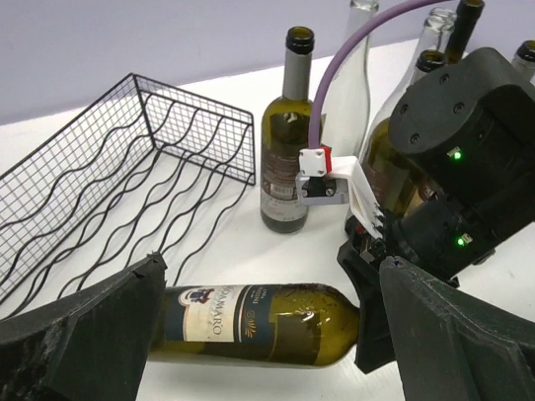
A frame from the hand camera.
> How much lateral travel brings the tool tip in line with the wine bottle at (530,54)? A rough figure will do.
right 10 in
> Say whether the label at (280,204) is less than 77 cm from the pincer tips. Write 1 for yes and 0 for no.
1
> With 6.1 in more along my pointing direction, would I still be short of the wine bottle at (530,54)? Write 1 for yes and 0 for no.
1
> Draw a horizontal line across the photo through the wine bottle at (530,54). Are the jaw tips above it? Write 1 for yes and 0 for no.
0
